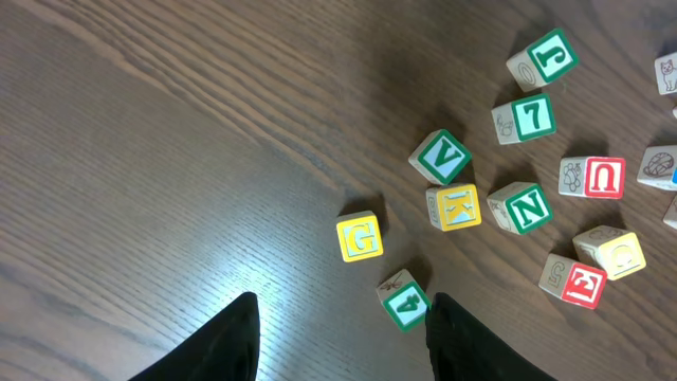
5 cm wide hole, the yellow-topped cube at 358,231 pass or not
Yes

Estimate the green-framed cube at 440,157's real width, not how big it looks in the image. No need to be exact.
3 cm

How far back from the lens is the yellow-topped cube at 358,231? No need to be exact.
25 cm

